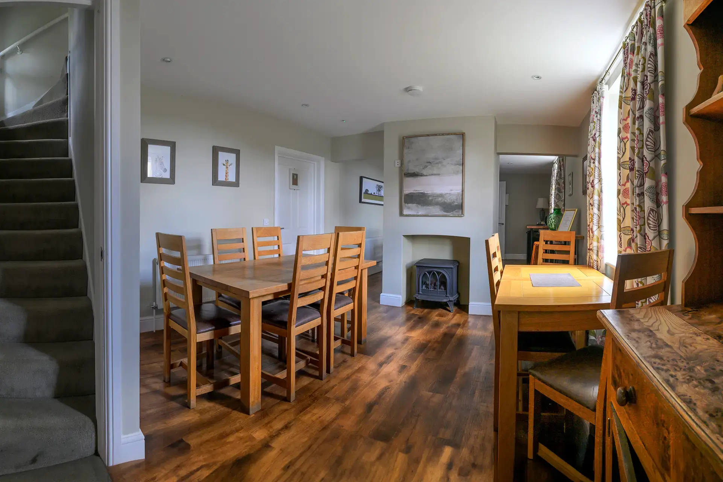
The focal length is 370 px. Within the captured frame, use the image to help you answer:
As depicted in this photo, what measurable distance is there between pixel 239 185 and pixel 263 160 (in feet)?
1.53

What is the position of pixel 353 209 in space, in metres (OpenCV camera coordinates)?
(-0.13, -0.54, 6.41)

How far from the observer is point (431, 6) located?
212 cm

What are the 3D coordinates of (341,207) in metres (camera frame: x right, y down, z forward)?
(-0.31, -0.54, 5.97)

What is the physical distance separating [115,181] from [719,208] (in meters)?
2.15

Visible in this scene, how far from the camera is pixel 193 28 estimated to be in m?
2.40

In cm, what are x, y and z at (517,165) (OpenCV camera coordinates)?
(336, -163, 802)

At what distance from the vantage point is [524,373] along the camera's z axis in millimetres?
2003

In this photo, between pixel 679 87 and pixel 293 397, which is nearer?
pixel 679 87

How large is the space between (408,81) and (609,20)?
1505 mm

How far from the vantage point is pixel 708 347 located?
79 centimetres

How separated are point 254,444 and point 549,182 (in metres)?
9.19

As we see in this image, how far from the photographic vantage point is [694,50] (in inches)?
60.3

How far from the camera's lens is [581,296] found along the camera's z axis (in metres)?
1.78

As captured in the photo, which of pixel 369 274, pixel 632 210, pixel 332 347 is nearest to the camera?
pixel 632 210

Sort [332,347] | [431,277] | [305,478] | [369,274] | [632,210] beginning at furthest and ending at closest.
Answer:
[369,274] → [431,277] → [332,347] → [632,210] → [305,478]

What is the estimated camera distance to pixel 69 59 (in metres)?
2.96

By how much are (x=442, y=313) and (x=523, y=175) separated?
21.4 feet

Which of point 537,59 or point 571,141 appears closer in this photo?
point 537,59

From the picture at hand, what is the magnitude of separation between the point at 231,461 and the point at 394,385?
1.13 m

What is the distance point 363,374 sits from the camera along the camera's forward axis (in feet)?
8.69

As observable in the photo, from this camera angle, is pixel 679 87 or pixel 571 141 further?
pixel 571 141

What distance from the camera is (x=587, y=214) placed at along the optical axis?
329 centimetres
